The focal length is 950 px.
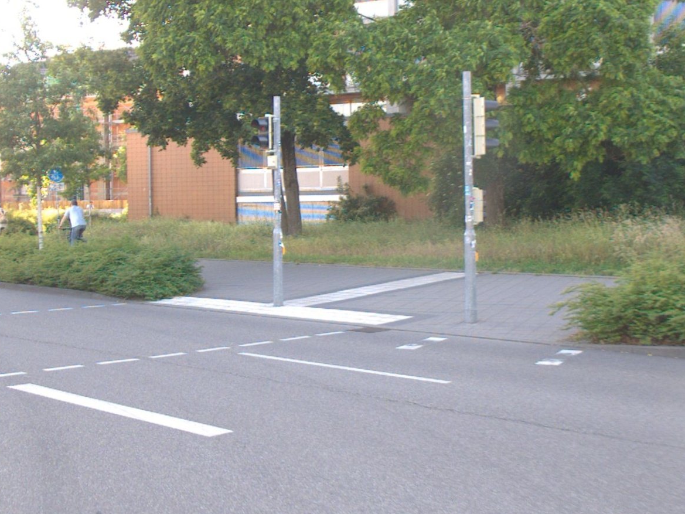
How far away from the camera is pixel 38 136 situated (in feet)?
72.3

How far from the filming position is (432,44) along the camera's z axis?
2208 cm

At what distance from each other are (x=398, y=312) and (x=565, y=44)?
9767 millimetres

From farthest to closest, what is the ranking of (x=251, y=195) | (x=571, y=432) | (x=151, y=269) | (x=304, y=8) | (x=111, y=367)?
(x=251, y=195)
(x=304, y=8)
(x=151, y=269)
(x=111, y=367)
(x=571, y=432)

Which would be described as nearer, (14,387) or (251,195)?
(14,387)

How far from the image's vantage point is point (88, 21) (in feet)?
92.2

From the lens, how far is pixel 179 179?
44372 mm

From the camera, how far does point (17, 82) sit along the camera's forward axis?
21.3m

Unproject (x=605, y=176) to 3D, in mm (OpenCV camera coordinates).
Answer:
(8411, -2477, 30442)

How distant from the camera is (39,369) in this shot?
32.8 ft

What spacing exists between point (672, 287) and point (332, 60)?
1232 centimetres

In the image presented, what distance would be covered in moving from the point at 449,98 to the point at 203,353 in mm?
11672

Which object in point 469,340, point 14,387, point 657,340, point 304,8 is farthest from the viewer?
point 304,8

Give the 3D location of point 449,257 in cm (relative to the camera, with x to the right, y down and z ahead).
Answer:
(249, 0, 2223)

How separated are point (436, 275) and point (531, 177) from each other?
16290 millimetres

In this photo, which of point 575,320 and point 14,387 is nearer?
point 14,387

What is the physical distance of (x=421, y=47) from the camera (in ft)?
72.6

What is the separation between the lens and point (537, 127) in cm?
2266

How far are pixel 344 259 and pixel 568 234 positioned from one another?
589cm

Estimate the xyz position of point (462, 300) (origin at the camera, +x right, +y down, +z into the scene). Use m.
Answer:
(2.03, 0.71, 16.14)

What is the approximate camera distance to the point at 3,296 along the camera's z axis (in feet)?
64.9

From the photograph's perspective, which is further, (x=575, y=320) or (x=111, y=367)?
(x=575, y=320)

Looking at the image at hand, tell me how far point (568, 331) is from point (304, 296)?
648 cm
